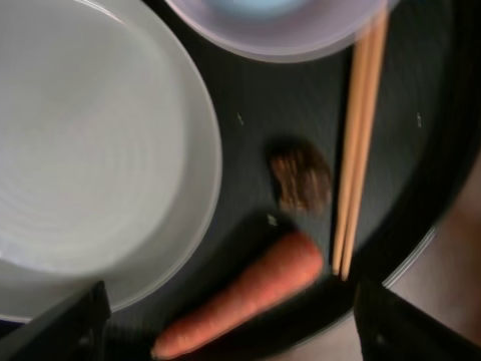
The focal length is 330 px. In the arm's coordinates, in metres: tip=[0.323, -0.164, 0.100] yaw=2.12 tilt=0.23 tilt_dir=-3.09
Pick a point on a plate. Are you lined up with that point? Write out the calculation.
Plate: at (67, 158)
Spot straight below the gripper: (213, 196)
Offset right in the picture ≈ -0.078 m
Offset up in the picture ≈ 0.023 m
Picture right, in the arm's axes = (cos(yaw), sin(yaw)) = (cos(2.12), sin(2.12)) = (-0.522, 0.853)
Picture up, in the arm's axes = (-sin(yaw), cos(yaw)) = (-0.853, -0.522)
Move = offset right · picture right + offset up · picture up = -0.078 · (-0.522, 0.853) + 0.023 · (-0.853, -0.522) = (0.021, -0.079) m
Goal = tip + move = (0.323, -0.164) + (0.021, -0.079) = (0.344, -0.243) m
Length of the move = √(0.021² + (-0.079)²) = 0.082 m
Lined up (within 0.02 m)? 0.082 ≥ 0.02, so no
